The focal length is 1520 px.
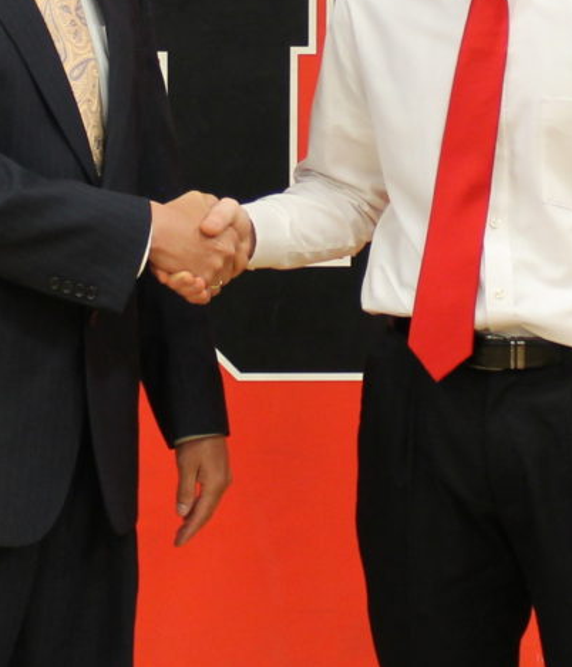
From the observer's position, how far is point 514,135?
1839 millimetres

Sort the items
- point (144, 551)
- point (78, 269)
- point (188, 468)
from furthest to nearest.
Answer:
1. point (144, 551)
2. point (188, 468)
3. point (78, 269)

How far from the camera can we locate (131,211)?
1.80 metres

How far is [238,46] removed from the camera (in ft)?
9.37

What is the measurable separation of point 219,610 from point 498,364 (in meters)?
1.34

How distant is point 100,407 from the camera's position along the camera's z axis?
74.6 inches

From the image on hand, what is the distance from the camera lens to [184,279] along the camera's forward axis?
1906 millimetres

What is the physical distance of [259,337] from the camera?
2.94 m

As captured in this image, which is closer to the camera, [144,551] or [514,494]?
[514,494]

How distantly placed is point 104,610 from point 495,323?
25.3 inches

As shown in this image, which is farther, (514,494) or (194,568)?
(194,568)

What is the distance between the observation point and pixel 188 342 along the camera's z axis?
208 cm

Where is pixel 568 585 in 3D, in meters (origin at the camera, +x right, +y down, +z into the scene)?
(0.33, 0.30, 1.84)

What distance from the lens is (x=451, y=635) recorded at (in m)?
1.93

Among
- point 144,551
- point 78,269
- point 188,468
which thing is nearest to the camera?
point 78,269

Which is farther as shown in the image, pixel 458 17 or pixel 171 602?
pixel 171 602

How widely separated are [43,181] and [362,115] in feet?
1.61

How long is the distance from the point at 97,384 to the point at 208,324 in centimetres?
24

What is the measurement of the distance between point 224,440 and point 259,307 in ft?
2.72

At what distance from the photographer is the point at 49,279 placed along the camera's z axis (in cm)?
177

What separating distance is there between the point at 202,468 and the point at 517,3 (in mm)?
761

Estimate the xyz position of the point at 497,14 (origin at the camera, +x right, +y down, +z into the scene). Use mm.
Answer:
(259, -389, 1839)

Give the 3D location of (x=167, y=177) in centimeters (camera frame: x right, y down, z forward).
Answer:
(-16, -21, 207)
